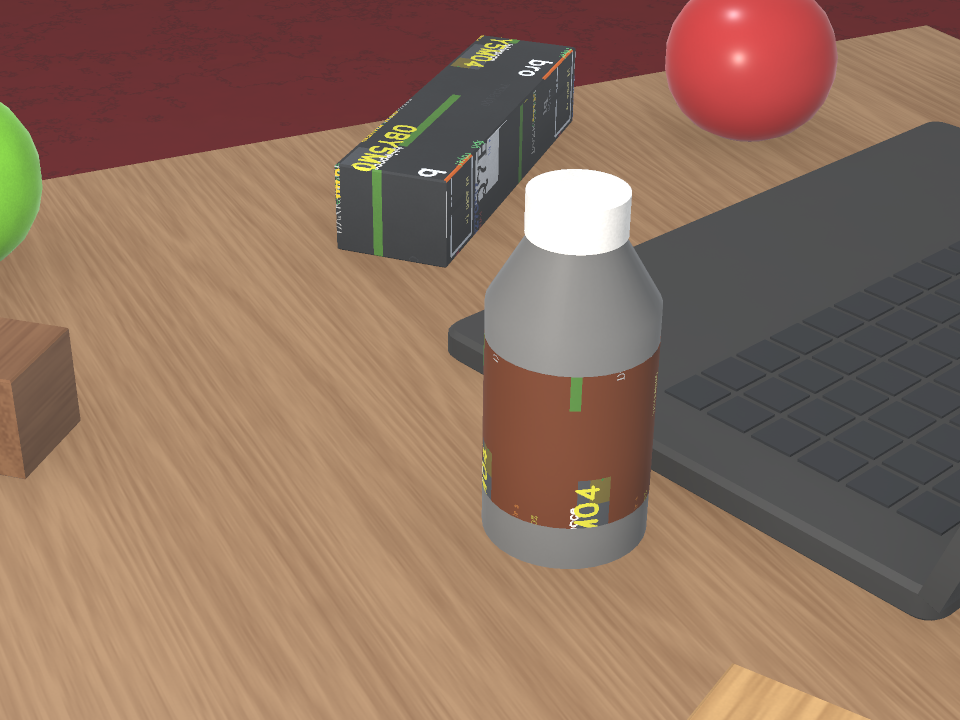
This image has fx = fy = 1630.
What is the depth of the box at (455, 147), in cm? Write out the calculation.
True size ≈ 6.0 cm
Edge pixels: (405, 104), (509, 193)
Size in the image = sqrt((509 - 405)^2 + (193 - 104)^2) = 137 px
Distance = focal length * true size / size in the image = 1630 * 6.0 / 137 = 71.4 cm
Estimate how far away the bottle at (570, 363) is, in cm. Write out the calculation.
True size ≈ 12.0 cm
Edge pixels: (561, 568), (580, 169)
Size in the image = sqrt((580 - 561)^2 + (568 - 169)^2) = 399 px
Distance = focal length * true size / size in the image = 1630 * 12.0 / 399 = 49.0 cm
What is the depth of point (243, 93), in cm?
318.3
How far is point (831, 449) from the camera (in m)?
0.53
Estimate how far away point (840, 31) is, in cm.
354.9
